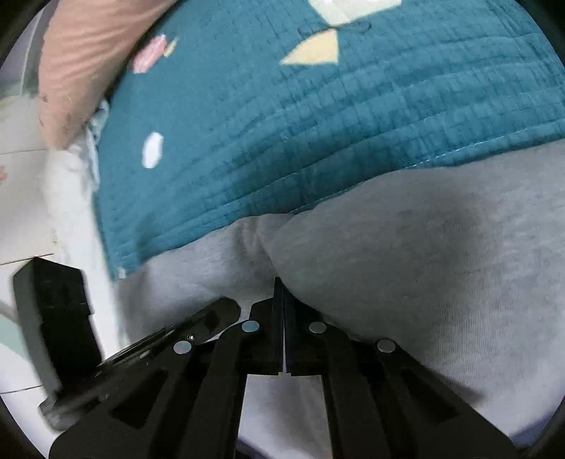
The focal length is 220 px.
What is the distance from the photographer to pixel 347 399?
44 mm

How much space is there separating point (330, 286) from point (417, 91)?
120mm

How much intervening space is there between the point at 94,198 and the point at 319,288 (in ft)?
1.68

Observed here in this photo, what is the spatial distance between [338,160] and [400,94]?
2.31 inches

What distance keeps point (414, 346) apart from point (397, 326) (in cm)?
1.2

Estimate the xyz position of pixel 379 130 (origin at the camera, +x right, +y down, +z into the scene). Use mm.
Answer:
(58, -58, 104)

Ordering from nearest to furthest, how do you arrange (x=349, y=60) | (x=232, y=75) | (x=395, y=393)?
(x=395, y=393) → (x=349, y=60) → (x=232, y=75)

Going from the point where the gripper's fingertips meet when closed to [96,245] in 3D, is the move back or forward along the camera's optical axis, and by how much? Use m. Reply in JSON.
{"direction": "forward", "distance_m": 0.224}

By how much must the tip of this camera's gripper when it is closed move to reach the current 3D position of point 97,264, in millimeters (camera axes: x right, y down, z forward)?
(-413, 39, 225)

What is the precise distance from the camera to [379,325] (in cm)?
7.7

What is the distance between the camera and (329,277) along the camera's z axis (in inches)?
3.53

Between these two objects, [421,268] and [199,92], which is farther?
[199,92]

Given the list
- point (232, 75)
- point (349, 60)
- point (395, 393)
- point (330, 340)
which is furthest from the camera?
point (232, 75)

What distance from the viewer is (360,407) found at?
0.04 m

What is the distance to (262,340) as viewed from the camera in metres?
0.07

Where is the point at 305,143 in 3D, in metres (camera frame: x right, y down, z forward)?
(0.017, -0.057, 0.130)

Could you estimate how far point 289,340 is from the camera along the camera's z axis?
75 mm

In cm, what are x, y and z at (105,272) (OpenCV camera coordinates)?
(-38.8, 9.2, 35.9)

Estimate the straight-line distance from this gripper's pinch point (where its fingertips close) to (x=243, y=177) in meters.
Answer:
0.09

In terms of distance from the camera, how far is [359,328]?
0.08 meters

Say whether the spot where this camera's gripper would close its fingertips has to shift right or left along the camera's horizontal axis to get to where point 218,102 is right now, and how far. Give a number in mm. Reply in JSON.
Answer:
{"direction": "left", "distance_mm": 53}

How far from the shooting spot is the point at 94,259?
1.154 feet

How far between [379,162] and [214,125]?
0.14m

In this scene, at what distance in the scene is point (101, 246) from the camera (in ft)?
1.18

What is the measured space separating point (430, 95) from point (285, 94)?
0.313ft

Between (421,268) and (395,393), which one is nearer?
(395,393)

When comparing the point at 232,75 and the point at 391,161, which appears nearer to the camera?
the point at 391,161
